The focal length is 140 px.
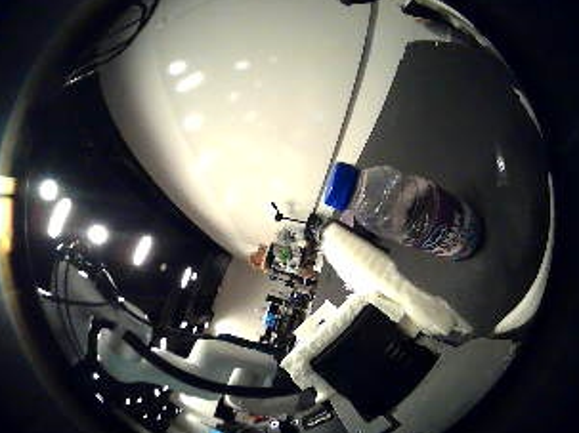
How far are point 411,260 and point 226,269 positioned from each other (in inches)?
285.28

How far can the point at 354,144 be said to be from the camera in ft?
2.380

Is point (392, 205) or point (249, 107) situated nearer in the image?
point (392, 205)

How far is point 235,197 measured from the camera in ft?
5.625

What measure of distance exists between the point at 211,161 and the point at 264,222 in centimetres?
108.0

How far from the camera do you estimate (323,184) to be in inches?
43.37

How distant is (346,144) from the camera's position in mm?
746

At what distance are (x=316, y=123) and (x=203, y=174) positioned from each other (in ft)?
4.572

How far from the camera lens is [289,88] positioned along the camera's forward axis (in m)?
0.570

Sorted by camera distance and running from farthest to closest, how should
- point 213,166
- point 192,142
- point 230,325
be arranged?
point 230,325 → point 213,166 → point 192,142

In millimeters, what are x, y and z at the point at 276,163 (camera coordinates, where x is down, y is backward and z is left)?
(-404, -1065, 101)

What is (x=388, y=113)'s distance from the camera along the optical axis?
1.375 feet

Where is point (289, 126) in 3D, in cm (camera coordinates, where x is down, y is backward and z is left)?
(-52.6, -77.4, 0.0)

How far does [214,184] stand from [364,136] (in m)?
1.592

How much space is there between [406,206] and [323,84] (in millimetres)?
737

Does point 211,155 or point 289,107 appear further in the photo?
point 211,155

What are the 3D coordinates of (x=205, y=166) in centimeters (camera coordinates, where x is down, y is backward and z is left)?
(-52.5, -137.4, 89.0)

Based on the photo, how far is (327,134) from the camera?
74.5cm

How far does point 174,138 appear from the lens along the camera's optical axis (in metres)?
1.103

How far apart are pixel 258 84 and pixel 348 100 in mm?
458

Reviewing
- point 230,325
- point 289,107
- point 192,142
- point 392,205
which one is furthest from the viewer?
point 230,325

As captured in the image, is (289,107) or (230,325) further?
(230,325)

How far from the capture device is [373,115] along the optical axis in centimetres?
54.6
